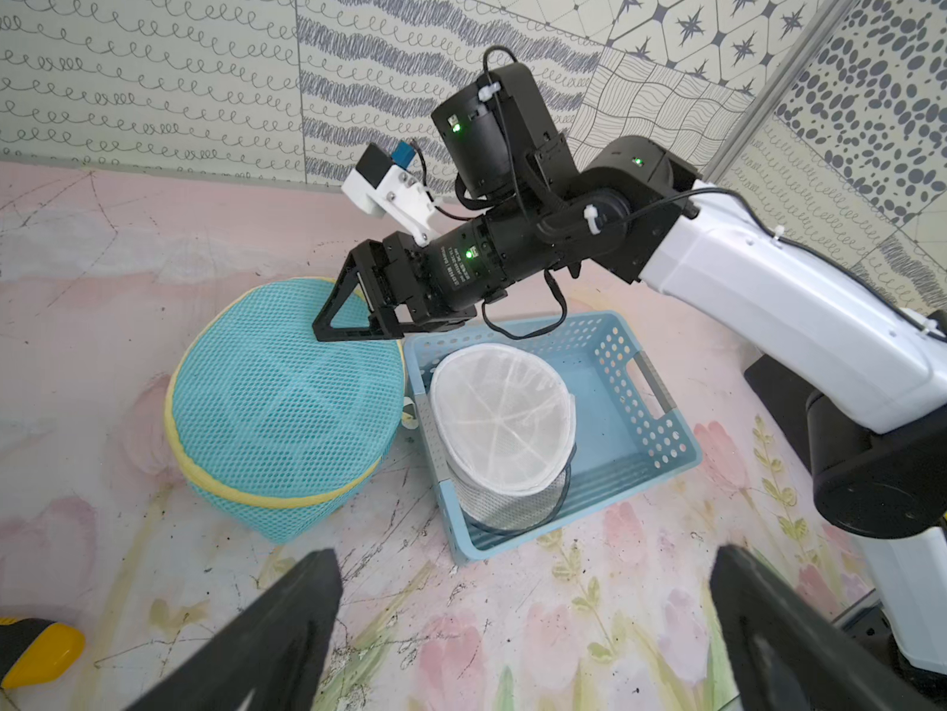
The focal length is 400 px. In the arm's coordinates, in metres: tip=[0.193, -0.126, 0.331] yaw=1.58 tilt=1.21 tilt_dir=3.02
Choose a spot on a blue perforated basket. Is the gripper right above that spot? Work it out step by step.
Blue perforated basket: at (672, 425)
Spot straight below the gripper: (398, 674)
Gap right in the image ≈ 0.272 m
Gap up in the image ≈ 0.225 m
Image right, in the arm's axes = (cos(yaw), sin(yaw)) = (cos(1.58), sin(1.58)) = (-0.009, 1.000)
Image up, in the arm's axes = (-sin(yaw), cos(yaw)) = (-1.000, -0.009)
Move = gap right × image right + gap up × image up = 0.272 × (-0.009, 1.000) + 0.225 × (-1.000, -0.009) = (-0.227, 0.270) m
New position = tip + move = (0.193, -0.126) + (-0.227, 0.270) = (-0.034, 0.144) m
Distance to move = √((-0.227)² + 0.270²) = 0.353 m
Lined up (within 0.02 m)? 0.353 ≥ 0.02, so no
